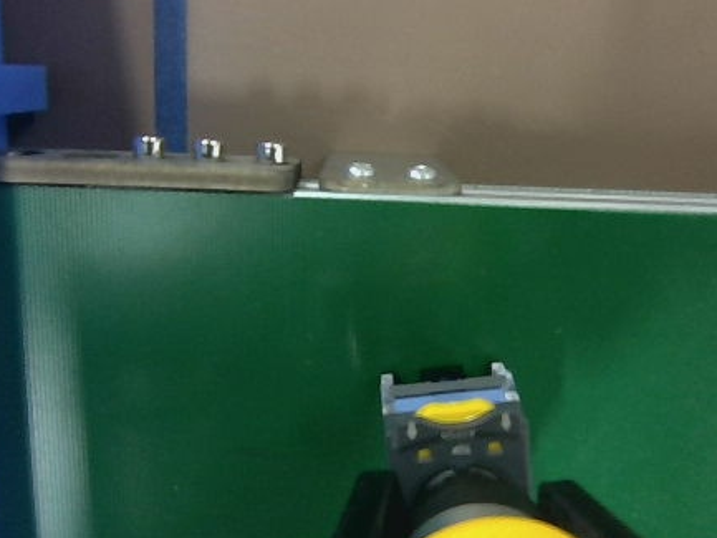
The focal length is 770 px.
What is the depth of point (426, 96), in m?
0.24
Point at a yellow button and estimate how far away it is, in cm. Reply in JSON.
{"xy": [447, 413], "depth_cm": 16.6}
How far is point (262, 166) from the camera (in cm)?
18.0
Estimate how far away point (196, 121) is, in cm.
24.1
